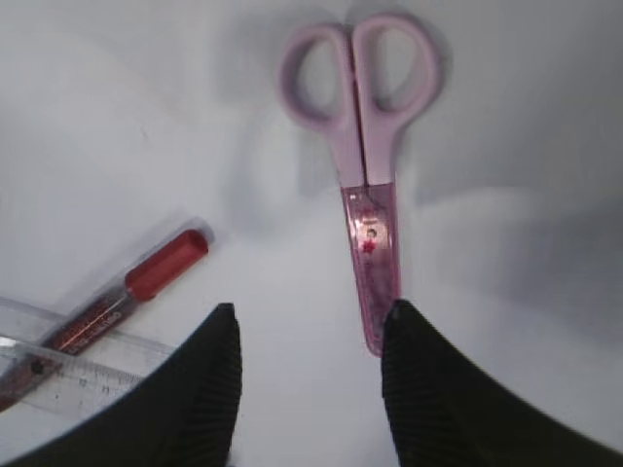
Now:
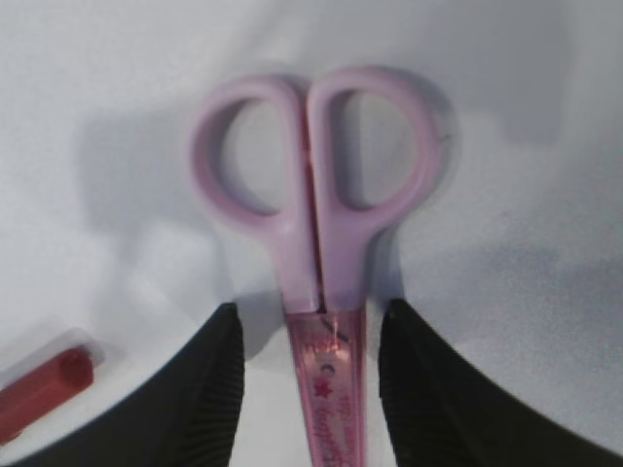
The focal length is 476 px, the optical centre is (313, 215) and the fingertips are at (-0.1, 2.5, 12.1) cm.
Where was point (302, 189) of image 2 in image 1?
[350, 98]
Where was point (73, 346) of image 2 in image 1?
[194, 228]
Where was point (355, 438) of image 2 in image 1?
[392, 283]
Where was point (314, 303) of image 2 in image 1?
[360, 179]
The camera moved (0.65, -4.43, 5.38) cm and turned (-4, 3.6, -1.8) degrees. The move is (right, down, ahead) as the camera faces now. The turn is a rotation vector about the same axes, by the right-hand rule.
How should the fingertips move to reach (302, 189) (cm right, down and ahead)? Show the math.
Same point in image 1: (350, 98)
Lens distortion: small
Corrected for the turn = (350, 98) rotated by (4, -3.6, 1.8) degrees = (325, 63)
Disparity in y = 63 − 189 = -126 px
Pixels from centre = 63 − 215 = -152 px
Depth = (focal length × move down − pixels from centre × move ahead) ÷ disparity = (476 × (-4.43) − (-152) × 5.38) ÷ (-126) = (-2108.68 − (-817.76)) ÷ (-126) = -1290.92 ÷ (-126) = 10.2 cm
Right of the camera = (x − centre x) × depth ÷ focal length = (302 − 313) × 10.2 ÷ 476 = -0.2 cm
Down from the camera = (y − centre y) × depth ÷ focal length = (189 − 215) × 10.2 ÷ 476 = -0.6 cm
Offset = (right, down, depth) − fingertips = (-0.2, -0.6, 10.2) − (-0.1, 2.5, 12.1) = (-0.1, -3.1, -1.9) cm
Between the fingers? no
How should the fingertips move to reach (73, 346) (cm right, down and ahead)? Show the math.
Same point in image 1: (194, 228)
Lens distortion: small
Corrected for the turn = (194, 228) rotated by (4, -3.6, 1.8) degrees = (162, 190)
Disparity in y = 190 − 346 = -156 px
Pixels from centre = 190 − 215 = -25 px
Depth = (focal length × move down − pixels from centre × move ahead) ÷ disparity = (476 × (-4.43) − (-25) × 5.38) ÷ (-156) = (-2108.68 − (-134.5)) ÷ (-156) = -1974.18 ÷ (-156) = 12.7 cm
Right of the camera = (x − centre x) × depth ÷ focal length = (73 − 313) × 12.7 ÷ 476 = -6.4 cm
Down from the camera = (y − centre y) × depth ÷ focal length = (346 − 215) × 12.7 ÷ 476 = 3.5 cm
Offset = (right, down, depth) − fingertips = (-6.4, 3.5, 12.7) − (-0.1, 2.5, 12.1) = (-6.3, 1.0, 0.6) cm
Between the fingers? no
